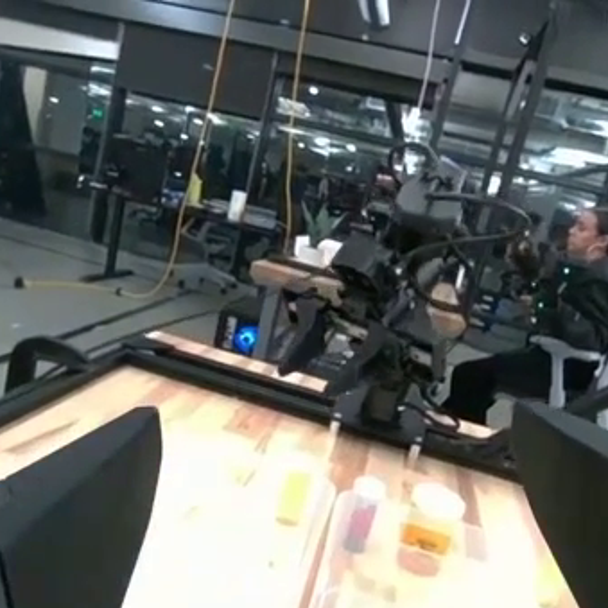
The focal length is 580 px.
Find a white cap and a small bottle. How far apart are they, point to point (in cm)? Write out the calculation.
White cap: at (440, 503), depth ≈ 50.2 cm
Small bottle: at (368, 494), depth ≈ 49.9 cm
Offset in the image plane ≈ 6.3 cm
Depth offset = 50.2 - 49.9 = 0.3 cm
Distance = √(offset in the image plane² + depth offset²) = √(6.3² + 0.3²) = 6.3 cm
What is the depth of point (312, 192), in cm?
417.6
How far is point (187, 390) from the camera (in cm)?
79.0
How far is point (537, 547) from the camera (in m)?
0.59
